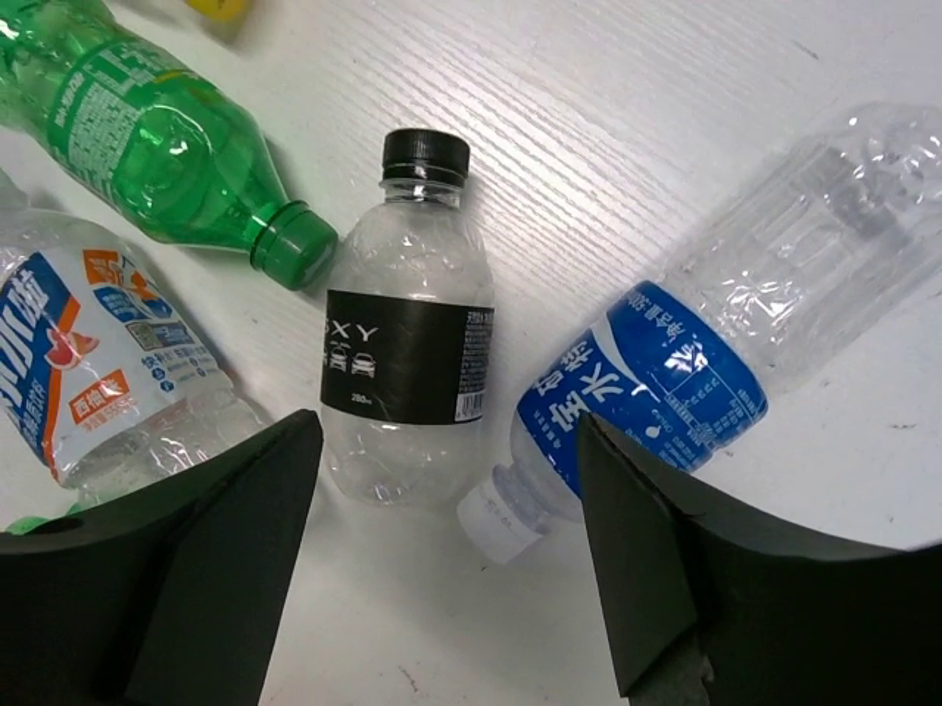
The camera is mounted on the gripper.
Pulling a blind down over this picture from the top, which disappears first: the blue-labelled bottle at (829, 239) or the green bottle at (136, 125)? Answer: the green bottle
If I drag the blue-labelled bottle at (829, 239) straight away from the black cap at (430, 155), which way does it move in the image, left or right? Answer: right
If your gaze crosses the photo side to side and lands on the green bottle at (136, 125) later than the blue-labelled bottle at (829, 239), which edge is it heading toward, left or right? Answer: left
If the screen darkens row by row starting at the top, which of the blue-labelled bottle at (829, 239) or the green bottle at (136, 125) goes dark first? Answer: the green bottle
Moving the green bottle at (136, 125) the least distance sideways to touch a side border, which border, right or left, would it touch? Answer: left
